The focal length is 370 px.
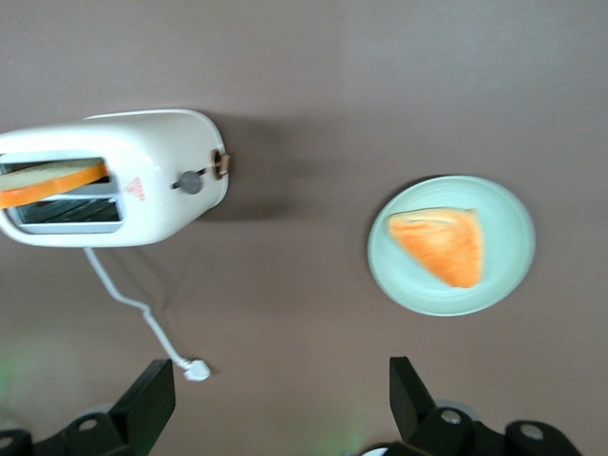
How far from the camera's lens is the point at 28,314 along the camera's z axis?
0.671m

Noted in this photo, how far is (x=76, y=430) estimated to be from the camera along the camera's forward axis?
9.1 centimetres

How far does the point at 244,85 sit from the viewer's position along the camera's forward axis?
459 millimetres

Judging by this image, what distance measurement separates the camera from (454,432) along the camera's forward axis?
0.288ft

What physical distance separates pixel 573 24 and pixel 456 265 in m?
0.289

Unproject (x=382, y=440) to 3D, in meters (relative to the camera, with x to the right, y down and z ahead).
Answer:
(0.130, 0.372, 0.637)

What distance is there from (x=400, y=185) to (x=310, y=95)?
0.528 ft

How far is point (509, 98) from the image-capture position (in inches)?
16.36

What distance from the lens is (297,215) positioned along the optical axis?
1.676ft

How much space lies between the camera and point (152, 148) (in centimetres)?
34.8

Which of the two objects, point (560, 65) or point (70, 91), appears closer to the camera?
point (560, 65)

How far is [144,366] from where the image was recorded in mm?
667

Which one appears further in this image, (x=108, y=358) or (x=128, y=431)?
(x=108, y=358)

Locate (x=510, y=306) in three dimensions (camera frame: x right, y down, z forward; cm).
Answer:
(28.3, 10.9, 50.8)

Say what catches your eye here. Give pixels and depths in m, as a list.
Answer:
- toaster button (192, 181): 0.363 m

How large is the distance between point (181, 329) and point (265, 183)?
0.304 metres

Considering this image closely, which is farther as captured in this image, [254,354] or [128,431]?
[254,354]

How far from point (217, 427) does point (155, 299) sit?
0.952ft
